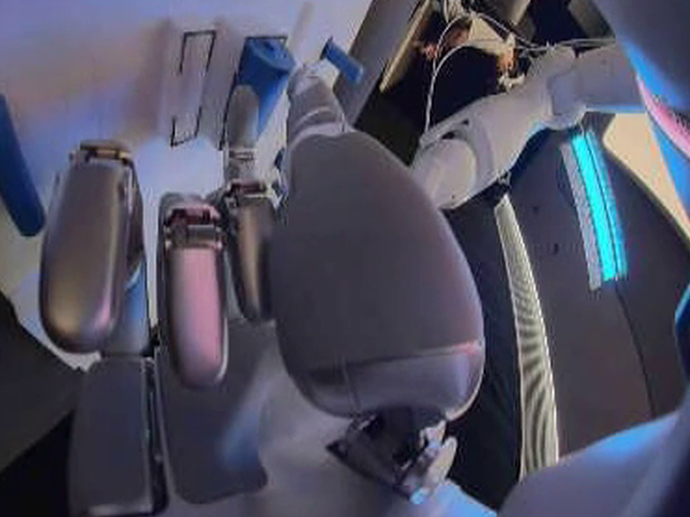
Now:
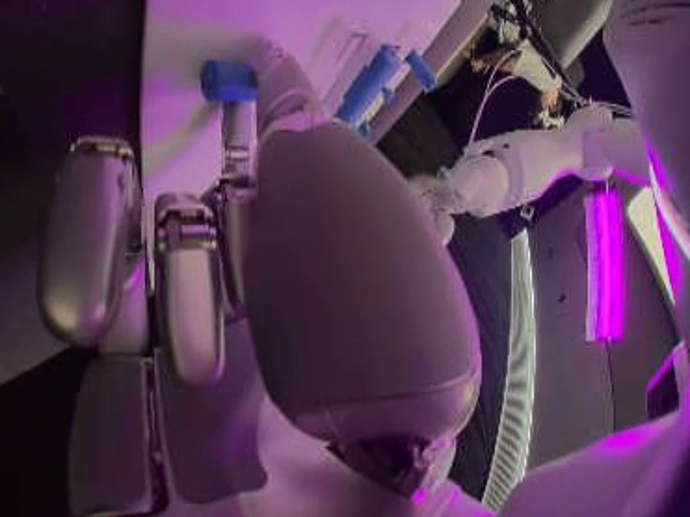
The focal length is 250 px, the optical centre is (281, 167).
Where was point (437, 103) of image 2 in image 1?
[399, 100]
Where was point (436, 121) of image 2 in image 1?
[394, 117]
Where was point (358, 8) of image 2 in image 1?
[199, 0]
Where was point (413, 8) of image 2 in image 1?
out of view
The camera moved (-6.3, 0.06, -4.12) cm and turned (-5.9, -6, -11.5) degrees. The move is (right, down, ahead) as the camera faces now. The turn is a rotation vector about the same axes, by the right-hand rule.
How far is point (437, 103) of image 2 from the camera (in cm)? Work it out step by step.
In image 1: (399, 100)
Lens distortion: too large to triangulate
Depth: about 213.6 cm
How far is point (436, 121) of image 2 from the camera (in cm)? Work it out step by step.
In image 1: (394, 117)
Lens distortion: too large to triangulate
Depth: about 212.9 cm
